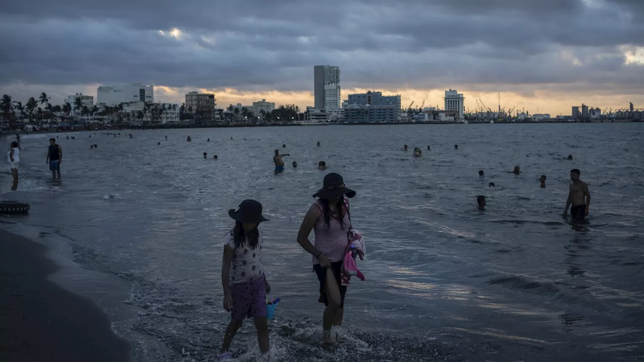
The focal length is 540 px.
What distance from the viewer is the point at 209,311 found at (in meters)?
7.01

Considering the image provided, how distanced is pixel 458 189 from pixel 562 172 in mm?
12778

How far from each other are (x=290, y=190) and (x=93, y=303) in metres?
15.4

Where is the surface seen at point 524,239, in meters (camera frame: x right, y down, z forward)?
(4.58, 1.32, 12.30)

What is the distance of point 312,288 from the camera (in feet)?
26.7

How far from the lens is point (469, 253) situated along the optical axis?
10836mm

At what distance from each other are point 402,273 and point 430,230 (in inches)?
175

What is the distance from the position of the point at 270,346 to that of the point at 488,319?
291cm

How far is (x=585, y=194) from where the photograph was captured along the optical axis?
45.5 ft

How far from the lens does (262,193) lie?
21.2 metres

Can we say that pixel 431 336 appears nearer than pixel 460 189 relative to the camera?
Yes

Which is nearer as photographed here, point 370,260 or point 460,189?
point 370,260

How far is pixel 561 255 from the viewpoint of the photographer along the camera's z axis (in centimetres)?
1058

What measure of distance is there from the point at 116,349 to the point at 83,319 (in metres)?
1.03

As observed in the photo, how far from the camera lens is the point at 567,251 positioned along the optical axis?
11.0 meters

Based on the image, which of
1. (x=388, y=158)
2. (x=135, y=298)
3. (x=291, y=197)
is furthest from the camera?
(x=388, y=158)

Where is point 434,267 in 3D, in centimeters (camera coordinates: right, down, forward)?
(202, 156, 973)

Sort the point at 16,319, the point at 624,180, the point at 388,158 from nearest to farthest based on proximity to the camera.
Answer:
the point at 16,319
the point at 624,180
the point at 388,158

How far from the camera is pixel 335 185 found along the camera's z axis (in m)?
5.27

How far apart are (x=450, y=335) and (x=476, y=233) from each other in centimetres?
721

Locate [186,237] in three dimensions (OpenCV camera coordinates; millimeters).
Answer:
(-2974, 1235, 11930)

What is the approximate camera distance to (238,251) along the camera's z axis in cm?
509

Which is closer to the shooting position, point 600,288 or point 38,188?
point 600,288
